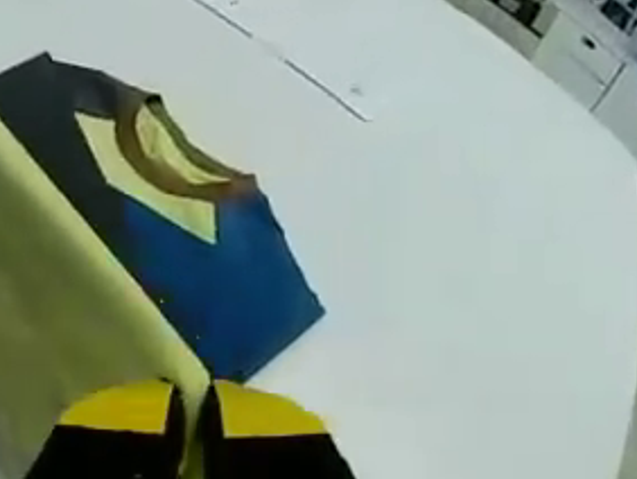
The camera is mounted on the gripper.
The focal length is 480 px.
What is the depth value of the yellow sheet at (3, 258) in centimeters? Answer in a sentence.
Along the camera's viewing axis, the yellow sheet at (3, 258) is 15.8 centimetres out.
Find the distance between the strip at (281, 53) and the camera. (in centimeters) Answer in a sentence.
The estimated depth of the strip at (281, 53) from the camera is 53.1 centimetres.
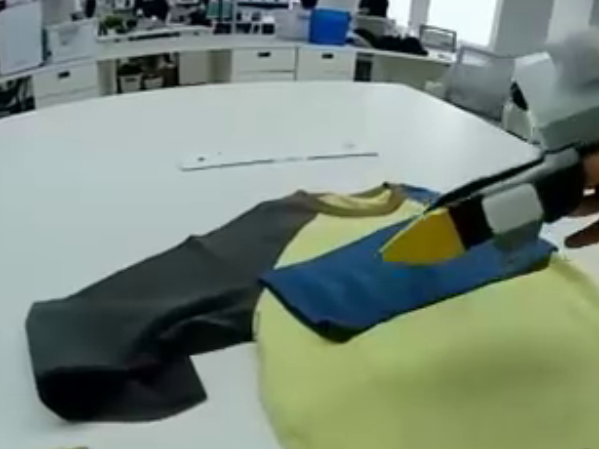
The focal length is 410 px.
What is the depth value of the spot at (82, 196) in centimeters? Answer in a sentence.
Along the camera's viewing axis, the spot at (82, 196) is 46.4 centimetres out.
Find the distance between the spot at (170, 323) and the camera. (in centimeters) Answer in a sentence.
The estimated depth of the spot at (170, 323) from the camera is 26.8 centimetres.
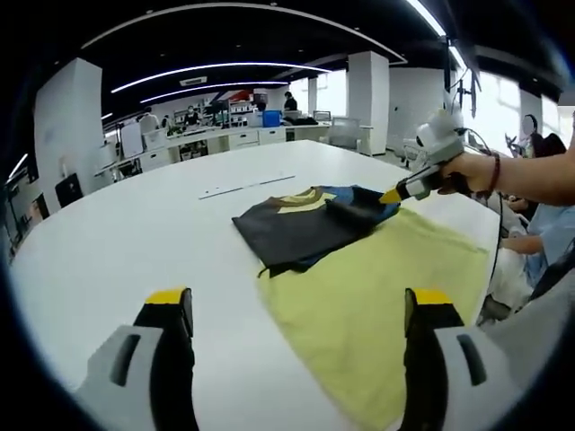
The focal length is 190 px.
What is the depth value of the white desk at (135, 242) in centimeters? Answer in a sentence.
Along the camera's viewing axis, the white desk at (135, 242) is 28.6 centimetres out.
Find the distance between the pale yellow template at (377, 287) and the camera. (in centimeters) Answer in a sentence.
The estimated depth of the pale yellow template at (377, 287) from the camera is 21.4 centimetres.
